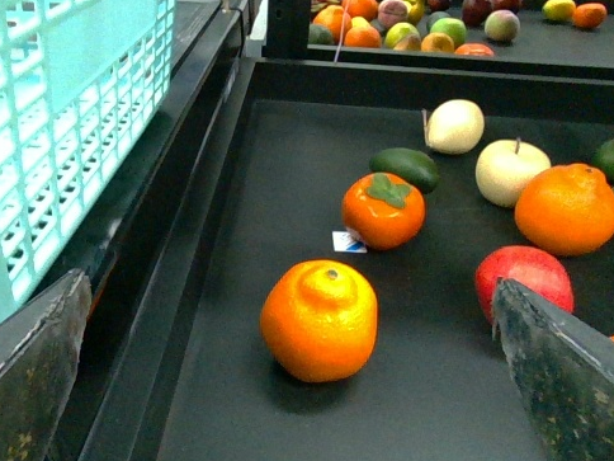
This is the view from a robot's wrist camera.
- the dark tray seen at <199, 407> vertical offset from gripper line, end-effector frame: down by 11.6 inches
- side offset from the jaws to the dark tray seen at <199, 407>: left by 1.8 inches
- L/R of the pale teal basket seen at <19, 106> w.r.t. gripper: left
- forward reach from the gripper tips to the dark tray seen at <199, 407>: 7.5 inches
- jaw tips to the pale teal basket seen at <19, 106> forward along the gripper's pointing direction: 5.0 inches
